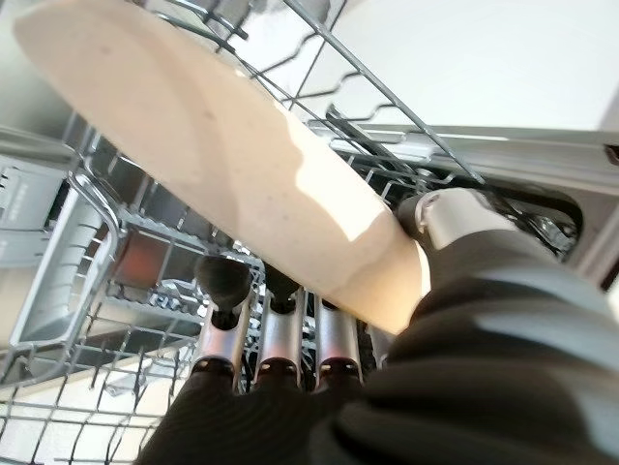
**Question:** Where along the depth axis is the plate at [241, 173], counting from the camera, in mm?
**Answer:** I'd say 77 millimeters.

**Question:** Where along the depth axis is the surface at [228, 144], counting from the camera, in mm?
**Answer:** I'd say 76 millimeters.

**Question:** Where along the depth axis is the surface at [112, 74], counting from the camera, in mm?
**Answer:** I'd say 69 millimeters.

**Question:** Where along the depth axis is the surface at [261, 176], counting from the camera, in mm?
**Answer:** I'd say 78 millimeters.

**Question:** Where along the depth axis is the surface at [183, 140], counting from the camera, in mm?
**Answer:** I'd say 73 millimeters.

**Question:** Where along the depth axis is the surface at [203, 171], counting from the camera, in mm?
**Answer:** I'd say 74 millimeters.

